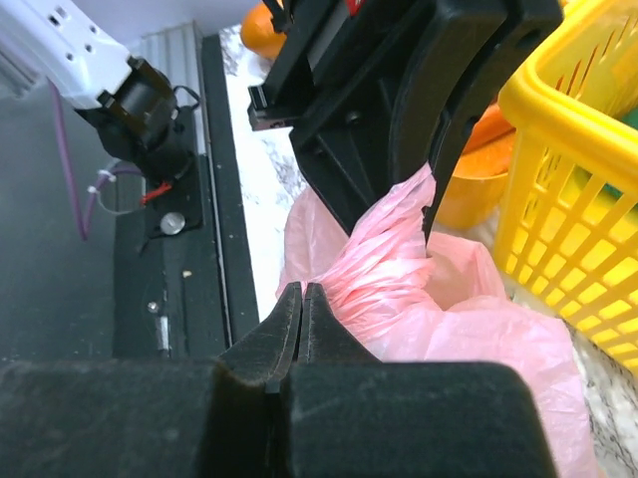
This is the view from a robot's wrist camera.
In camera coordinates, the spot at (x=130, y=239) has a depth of 47 cm.
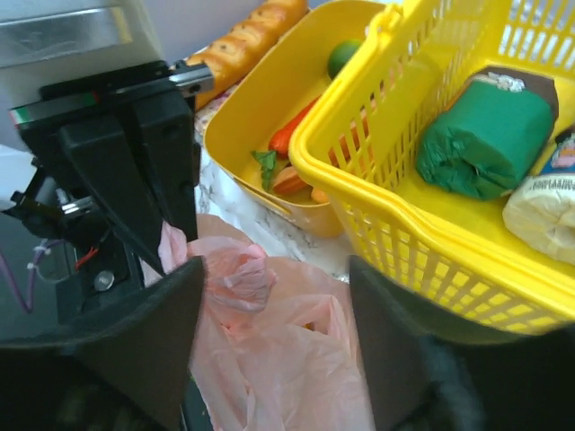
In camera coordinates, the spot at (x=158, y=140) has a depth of 14 cm.
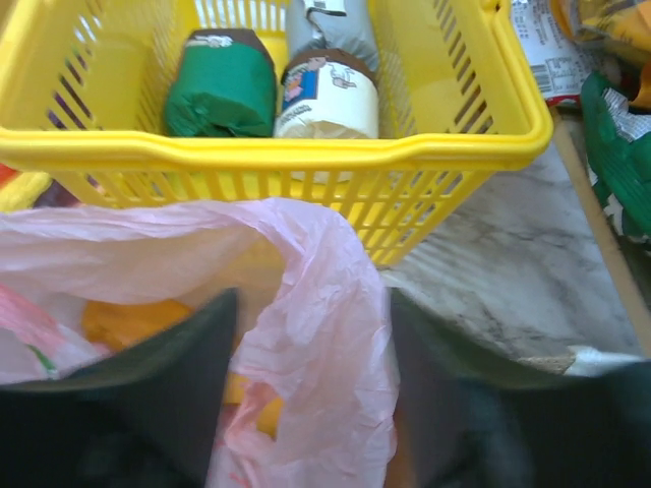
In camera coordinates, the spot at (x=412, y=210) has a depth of 33 cm.
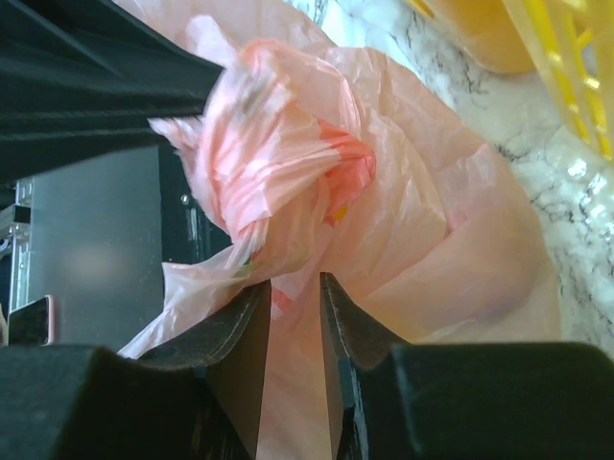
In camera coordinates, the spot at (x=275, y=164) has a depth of 11 cm.
